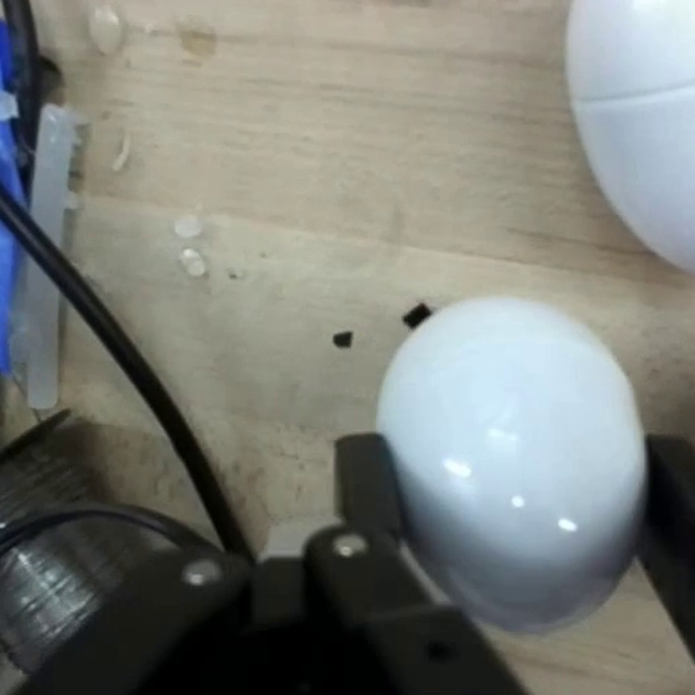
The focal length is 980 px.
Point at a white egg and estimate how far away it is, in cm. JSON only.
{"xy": [509, 405], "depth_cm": 14.7}
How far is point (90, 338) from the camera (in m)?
0.237
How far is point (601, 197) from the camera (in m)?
0.192
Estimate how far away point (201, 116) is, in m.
0.211
